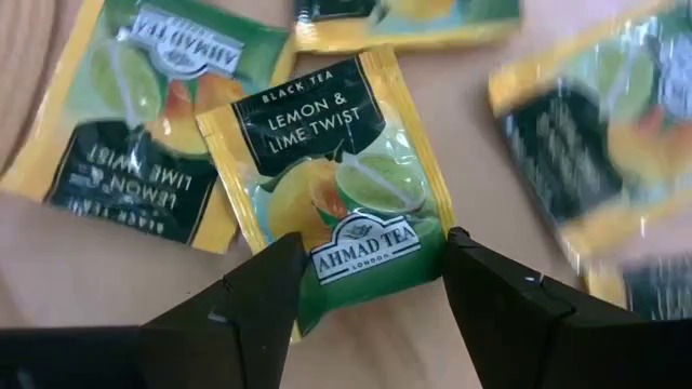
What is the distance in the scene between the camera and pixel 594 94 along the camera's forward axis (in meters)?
0.104

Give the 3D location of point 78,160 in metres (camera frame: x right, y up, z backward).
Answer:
(-0.075, 0.009, -0.098)

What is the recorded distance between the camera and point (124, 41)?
0.100m

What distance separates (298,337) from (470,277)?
0.166ft

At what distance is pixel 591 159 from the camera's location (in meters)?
0.102

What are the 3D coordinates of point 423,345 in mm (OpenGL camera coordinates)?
(23, -44, -101)

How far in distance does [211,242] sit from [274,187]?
0.024 metres

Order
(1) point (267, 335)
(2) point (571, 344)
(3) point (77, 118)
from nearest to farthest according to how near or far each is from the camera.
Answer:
(2) point (571, 344), (1) point (267, 335), (3) point (77, 118)

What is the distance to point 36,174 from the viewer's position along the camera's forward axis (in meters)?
0.098

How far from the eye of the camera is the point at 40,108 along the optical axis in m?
0.099

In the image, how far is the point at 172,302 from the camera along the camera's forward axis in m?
0.101

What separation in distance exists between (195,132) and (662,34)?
143 millimetres

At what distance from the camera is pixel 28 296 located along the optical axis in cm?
9.9

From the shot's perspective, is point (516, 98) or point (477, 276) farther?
point (516, 98)

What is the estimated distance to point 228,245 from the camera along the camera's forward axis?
0.332 ft

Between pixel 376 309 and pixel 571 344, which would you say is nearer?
pixel 571 344

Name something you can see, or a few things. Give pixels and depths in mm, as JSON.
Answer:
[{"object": "single sachet", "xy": [330, 217], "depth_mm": 101}]

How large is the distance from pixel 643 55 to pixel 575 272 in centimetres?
6.9
